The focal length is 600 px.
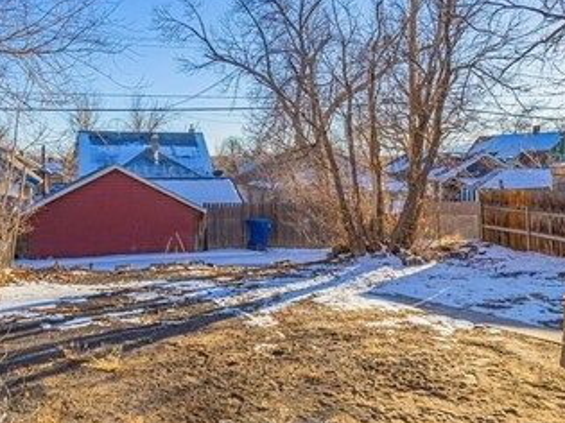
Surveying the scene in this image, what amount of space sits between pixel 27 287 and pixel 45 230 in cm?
1011

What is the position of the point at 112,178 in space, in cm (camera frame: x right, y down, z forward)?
(-589, -117, 2030)

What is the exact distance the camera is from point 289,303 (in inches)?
310

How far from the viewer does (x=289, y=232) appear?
21876mm

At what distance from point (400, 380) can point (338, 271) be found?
20.4 feet

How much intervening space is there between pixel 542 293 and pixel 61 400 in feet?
21.5

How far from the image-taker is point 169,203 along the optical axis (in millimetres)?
20999

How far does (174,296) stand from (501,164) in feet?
84.0

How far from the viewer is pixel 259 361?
5281 millimetres

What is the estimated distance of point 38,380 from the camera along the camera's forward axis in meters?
4.71

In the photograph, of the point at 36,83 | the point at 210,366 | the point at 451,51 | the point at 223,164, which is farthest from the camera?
the point at 223,164

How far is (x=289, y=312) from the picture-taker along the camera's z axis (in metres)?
7.30

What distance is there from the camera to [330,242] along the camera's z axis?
16.5 m

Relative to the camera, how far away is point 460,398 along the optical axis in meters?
4.30

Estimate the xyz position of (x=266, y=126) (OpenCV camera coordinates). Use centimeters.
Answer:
(-43, -219, 1503)

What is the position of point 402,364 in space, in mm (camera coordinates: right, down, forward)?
(980, 1247, 5108)

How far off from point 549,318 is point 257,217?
15357 mm

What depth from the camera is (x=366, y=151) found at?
13.4 meters

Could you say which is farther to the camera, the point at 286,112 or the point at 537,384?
the point at 286,112

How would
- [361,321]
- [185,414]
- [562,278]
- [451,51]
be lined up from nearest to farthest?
[185,414] → [361,321] → [562,278] → [451,51]

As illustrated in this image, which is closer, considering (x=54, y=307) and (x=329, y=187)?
(x=54, y=307)

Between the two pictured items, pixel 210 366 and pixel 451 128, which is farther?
pixel 451 128

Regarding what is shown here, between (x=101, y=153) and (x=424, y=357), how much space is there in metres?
23.2
